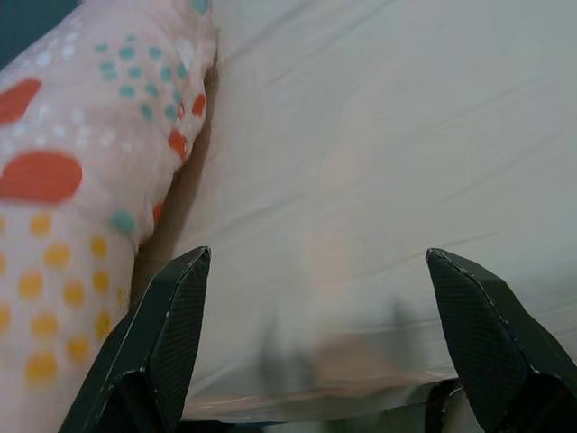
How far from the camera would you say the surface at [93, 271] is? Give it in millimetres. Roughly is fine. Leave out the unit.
201
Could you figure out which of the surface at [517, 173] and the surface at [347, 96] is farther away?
surface at [347, 96]
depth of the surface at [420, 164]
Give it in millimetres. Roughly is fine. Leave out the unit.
211
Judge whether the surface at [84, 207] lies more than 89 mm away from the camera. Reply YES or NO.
YES
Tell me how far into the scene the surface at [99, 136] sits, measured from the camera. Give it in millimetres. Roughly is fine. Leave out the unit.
239
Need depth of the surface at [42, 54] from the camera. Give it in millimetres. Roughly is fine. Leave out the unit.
313
